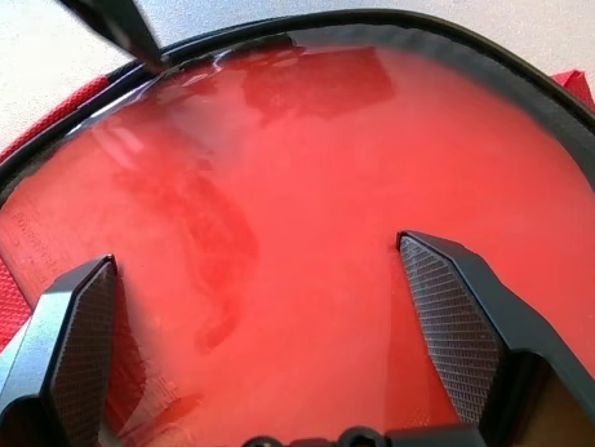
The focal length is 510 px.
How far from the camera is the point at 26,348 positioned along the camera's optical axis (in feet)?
0.275

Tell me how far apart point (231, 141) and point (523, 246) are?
0.295 ft

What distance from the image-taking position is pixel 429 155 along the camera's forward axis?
15.9 centimetres

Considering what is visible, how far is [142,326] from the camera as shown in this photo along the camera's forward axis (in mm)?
129

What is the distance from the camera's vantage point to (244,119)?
159mm

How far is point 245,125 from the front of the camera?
0.519ft

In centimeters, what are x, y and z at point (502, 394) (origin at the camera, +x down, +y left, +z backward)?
(2.9, -3.5, -8.7)

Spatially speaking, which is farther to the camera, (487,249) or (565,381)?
(487,249)

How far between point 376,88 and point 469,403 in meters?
0.106

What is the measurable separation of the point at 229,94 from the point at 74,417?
0.358ft

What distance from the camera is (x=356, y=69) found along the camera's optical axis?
17.0 cm

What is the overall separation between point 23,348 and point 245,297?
0.061 m

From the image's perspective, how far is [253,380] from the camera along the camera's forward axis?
0.125m

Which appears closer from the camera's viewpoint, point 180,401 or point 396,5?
point 180,401

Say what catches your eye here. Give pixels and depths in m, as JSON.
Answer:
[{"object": "paddle", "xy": [305, 207], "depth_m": 0.149}]

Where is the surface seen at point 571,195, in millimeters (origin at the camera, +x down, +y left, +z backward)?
(-8, -81, -155)

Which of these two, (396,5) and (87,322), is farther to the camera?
(396,5)

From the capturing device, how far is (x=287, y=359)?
129 millimetres
